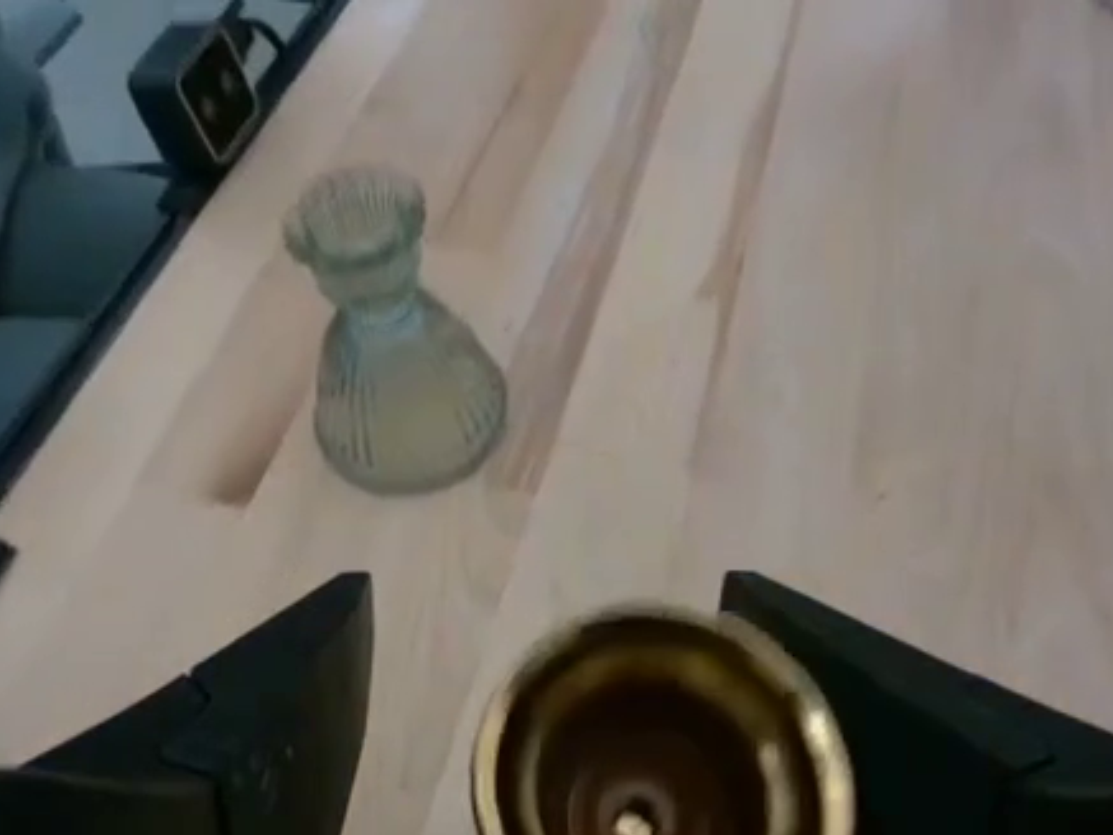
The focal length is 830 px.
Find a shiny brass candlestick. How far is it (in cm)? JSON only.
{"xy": [658, 767], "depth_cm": 8.3}
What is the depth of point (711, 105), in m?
0.36
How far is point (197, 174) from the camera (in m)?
0.37
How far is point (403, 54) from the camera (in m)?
0.41
